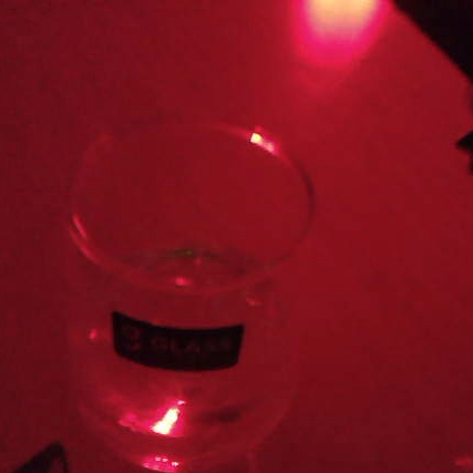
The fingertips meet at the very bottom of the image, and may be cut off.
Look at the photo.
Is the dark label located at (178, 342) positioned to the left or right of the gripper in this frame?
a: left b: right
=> a
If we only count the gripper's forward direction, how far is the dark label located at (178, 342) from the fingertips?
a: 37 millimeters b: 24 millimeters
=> b
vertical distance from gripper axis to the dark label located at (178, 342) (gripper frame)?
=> up: 11 millimeters
